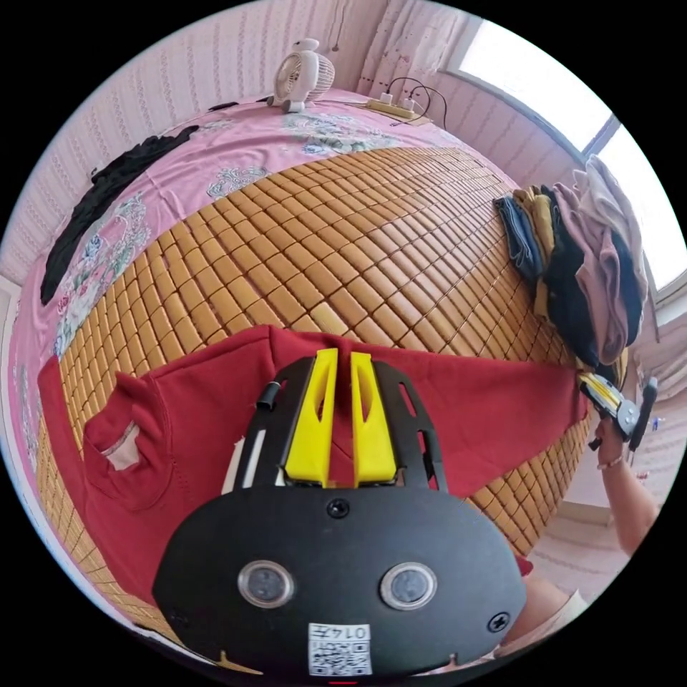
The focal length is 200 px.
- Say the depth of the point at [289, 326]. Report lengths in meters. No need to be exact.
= 0.16
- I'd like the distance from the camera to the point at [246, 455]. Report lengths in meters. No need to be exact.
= 0.06
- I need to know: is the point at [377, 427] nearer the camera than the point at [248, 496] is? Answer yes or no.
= no
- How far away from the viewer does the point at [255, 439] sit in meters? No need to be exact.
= 0.07
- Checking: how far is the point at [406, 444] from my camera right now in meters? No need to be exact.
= 0.07
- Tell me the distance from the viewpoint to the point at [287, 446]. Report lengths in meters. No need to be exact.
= 0.07
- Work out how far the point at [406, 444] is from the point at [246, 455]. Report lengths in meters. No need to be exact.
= 0.06
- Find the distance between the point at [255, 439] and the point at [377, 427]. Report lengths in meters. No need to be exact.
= 0.05
